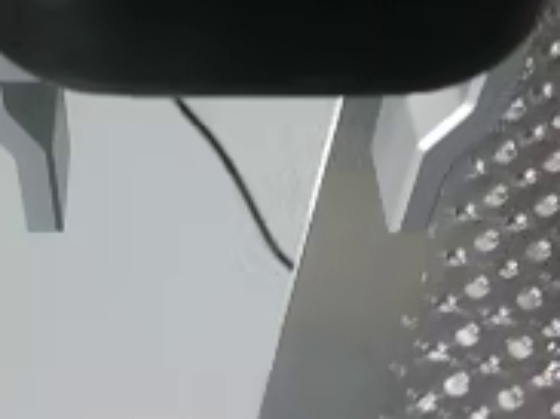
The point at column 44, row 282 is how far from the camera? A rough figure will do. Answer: 107 cm
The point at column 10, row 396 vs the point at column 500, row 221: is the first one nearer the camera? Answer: No
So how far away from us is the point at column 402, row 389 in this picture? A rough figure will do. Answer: 39 cm
